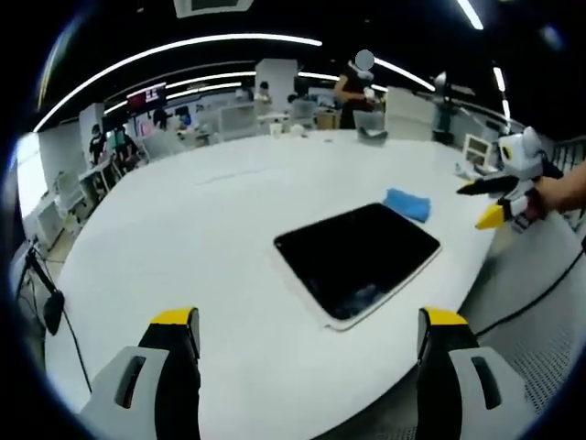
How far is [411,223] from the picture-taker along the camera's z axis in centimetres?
31.2

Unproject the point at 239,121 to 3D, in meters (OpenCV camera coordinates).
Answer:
(-0.772, -1.252, 2.041)

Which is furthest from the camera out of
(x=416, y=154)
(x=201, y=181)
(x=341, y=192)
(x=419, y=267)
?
(x=416, y=154)

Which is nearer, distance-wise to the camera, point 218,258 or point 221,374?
point 221,374

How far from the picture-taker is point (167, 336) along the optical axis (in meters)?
0.06

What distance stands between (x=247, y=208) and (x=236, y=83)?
5.79 m

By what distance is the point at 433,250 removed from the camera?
25.3 centimetres

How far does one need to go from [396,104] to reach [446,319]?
1.37 m

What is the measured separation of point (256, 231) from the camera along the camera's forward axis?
1.010ft

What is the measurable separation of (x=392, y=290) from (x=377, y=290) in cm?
1.9

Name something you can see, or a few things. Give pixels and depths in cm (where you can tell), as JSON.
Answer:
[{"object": "big white table", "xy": [183, 238], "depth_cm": 29.1}, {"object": "dark rectangular mirror", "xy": [359, 259]}]

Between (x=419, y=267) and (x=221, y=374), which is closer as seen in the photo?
(x=221, y=374)

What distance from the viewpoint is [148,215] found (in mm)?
358

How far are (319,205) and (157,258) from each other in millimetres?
308

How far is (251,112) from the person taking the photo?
80.38 inches

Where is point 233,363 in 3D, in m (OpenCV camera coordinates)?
(-0.064, 0.130, 0.139)

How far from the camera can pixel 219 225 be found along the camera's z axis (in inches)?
12.75

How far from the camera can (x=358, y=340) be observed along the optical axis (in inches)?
6.31
